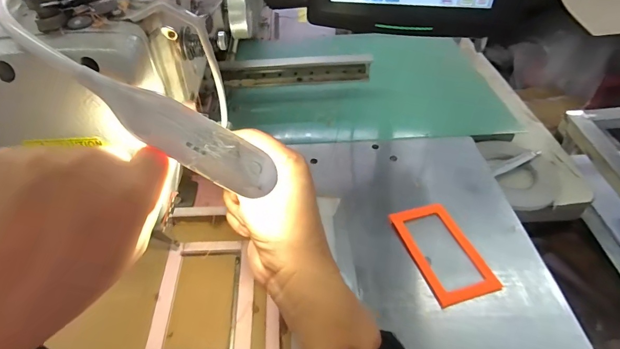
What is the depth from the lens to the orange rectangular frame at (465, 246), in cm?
37.3
